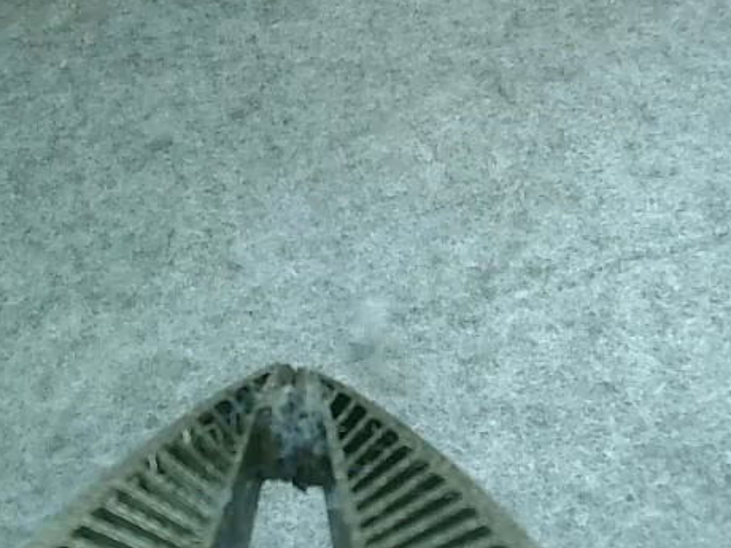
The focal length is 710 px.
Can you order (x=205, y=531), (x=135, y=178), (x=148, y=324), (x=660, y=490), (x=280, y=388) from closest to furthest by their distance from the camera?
1. (x=205, y=531)
2. (x=280, y=388)
3. (x=660, y=490)
4. (x=148, y=324)
5. (x=135, y=178)

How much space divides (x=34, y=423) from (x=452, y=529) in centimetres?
15.1

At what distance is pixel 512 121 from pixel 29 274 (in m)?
0.16

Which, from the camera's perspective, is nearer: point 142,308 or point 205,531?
point 205,531

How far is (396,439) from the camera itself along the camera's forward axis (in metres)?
0.10

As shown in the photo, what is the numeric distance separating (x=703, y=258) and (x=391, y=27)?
13.4 centimetres

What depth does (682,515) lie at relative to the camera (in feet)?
0.61

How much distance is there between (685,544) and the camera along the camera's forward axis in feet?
0.60

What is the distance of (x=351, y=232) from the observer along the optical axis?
0.23 meters

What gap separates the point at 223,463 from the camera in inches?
3.89

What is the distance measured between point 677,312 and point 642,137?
2.49 inches

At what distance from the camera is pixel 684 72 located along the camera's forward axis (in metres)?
0.25

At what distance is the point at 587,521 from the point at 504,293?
2.58 inches

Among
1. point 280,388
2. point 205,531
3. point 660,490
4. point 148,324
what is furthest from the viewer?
point 148,324

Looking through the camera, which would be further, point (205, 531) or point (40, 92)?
point (40, 92)

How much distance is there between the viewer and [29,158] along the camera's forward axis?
0.24 m

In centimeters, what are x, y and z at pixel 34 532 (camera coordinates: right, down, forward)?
(-8.6, 6.7, 18.6)

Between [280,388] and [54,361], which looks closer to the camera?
[280,388]

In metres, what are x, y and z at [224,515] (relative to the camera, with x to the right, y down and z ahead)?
(-0.018, 0.031, 0.091)

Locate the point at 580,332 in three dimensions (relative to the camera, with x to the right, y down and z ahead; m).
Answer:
(0.062, 0.017, 0.208)

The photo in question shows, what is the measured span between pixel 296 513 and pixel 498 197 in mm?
114

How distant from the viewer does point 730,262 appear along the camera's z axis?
217 millimetres

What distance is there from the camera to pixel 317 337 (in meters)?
0.21
